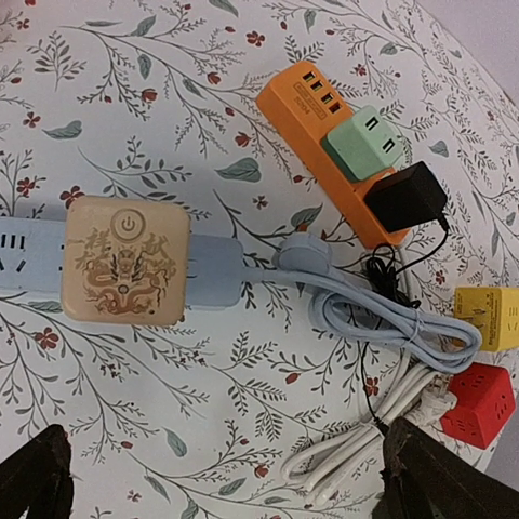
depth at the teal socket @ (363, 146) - 21.6 centimetres
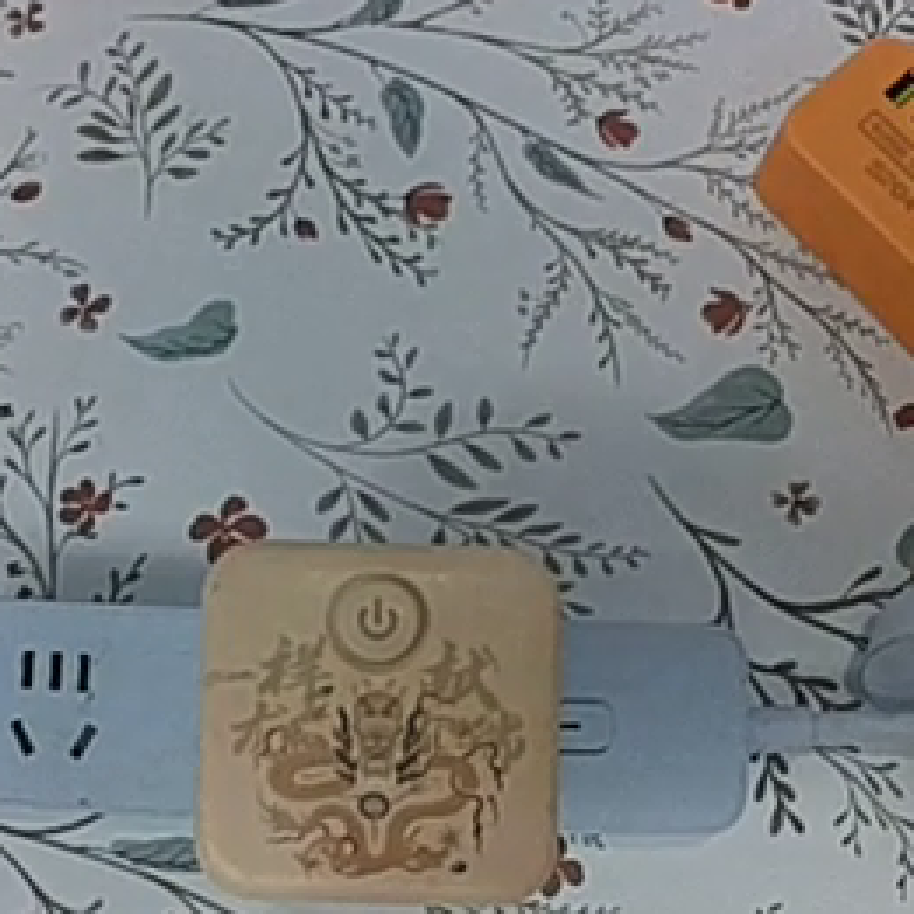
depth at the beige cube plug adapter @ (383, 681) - 18.0 centimetres
